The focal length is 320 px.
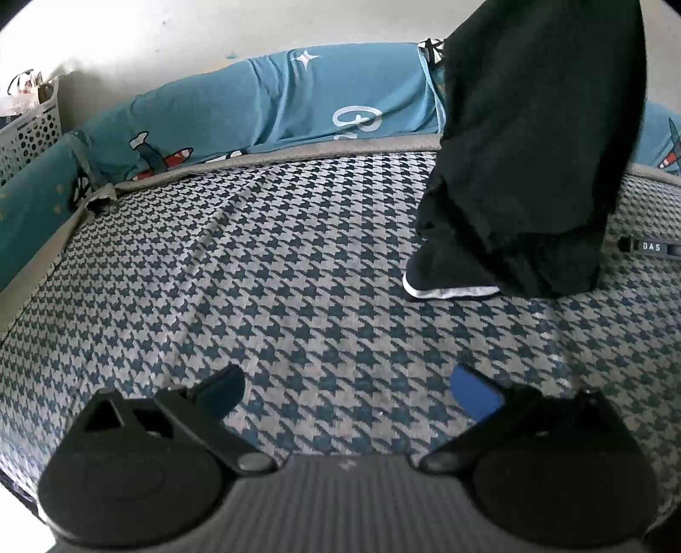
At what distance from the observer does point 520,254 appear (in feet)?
0.750

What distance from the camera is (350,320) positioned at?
250mm

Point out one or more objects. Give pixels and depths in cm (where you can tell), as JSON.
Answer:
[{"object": "teal cushion", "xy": [272, 102], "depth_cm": 43.1}, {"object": "black garment", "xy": [536, 162], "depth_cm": 19.1}, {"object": "houndstooth bed cover", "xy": [263, 272], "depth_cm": 29.6}, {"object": "white-trimmed hem", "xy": [451, 292], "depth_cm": 24.5}, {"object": "white perforated basket", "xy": [29, 136]}]

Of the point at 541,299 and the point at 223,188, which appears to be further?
the point at 223,188

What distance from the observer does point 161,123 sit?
442mm

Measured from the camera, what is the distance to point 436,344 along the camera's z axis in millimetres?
227

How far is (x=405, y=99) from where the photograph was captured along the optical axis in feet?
1.381

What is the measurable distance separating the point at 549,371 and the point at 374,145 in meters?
0.391

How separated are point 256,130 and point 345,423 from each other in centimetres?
46.4

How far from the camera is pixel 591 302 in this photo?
0.236 meters

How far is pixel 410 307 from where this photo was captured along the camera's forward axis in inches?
10.02

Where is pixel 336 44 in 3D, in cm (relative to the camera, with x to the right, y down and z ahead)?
(-1.9, -40.8, 40.2)

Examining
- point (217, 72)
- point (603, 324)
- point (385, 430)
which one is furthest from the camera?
point (217, 72)

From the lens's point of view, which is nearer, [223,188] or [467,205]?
[467,205]

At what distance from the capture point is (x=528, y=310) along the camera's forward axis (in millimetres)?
241

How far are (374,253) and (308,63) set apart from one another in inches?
13.78

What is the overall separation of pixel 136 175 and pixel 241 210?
0.325m

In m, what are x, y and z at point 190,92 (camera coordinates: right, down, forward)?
(-0.271, -0.348, 0.417)
